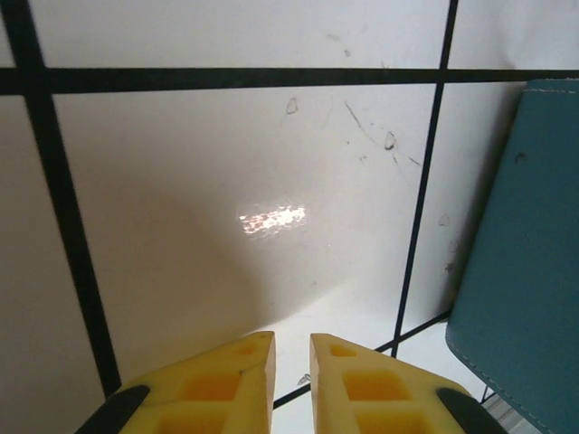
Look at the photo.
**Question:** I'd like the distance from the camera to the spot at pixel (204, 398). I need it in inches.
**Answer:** 2.9

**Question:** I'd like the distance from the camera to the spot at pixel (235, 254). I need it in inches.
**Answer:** 3.4

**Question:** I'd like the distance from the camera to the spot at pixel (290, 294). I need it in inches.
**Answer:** 4.0

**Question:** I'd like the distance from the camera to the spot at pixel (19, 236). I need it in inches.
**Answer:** 2.4

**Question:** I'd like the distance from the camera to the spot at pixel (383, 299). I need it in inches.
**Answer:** 5.0

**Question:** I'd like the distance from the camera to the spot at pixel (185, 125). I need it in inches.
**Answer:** 2.8

